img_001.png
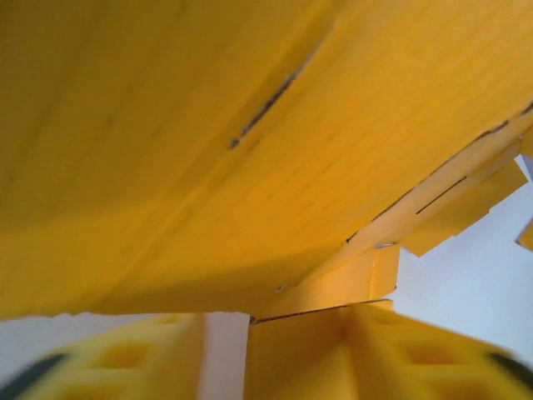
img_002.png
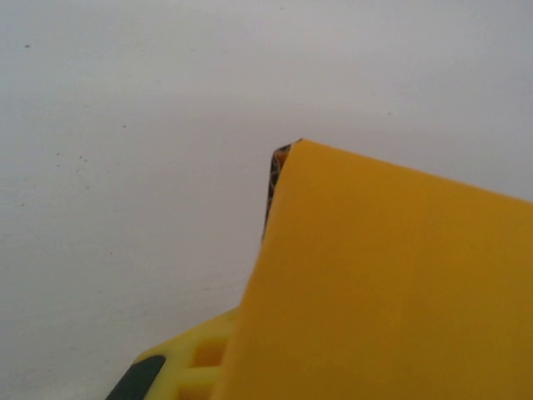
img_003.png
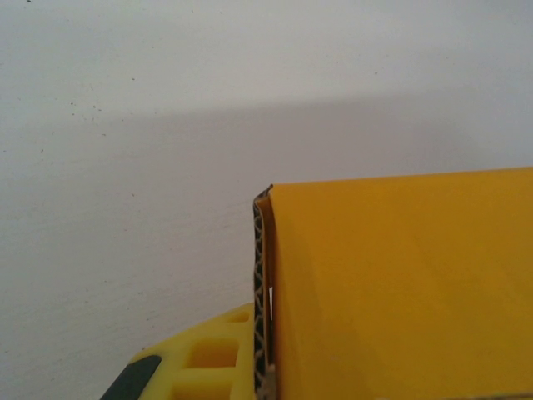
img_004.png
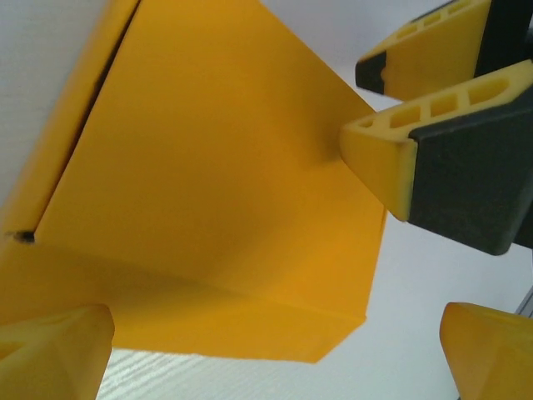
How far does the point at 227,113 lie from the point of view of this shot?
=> about 11.5 centimetres
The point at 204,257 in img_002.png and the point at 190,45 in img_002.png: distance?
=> about 13.3 centimetres
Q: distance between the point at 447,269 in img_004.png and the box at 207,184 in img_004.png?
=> about 29.8 centimetres
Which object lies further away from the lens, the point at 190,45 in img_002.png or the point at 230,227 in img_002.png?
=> the point at 190,45 in img_002.png
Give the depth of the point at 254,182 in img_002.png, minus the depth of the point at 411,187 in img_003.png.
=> 11.5 centimetres
